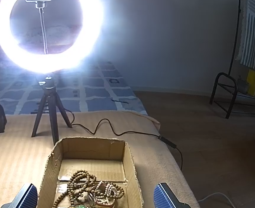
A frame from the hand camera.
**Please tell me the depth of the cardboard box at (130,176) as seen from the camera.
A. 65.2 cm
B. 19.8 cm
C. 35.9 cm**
C

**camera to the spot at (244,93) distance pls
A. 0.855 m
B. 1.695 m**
B

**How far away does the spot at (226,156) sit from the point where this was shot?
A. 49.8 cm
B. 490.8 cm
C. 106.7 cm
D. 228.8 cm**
C

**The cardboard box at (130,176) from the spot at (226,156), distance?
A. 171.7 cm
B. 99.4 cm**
B

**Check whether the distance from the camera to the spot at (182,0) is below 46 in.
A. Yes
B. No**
B

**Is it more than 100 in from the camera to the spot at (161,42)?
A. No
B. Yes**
A

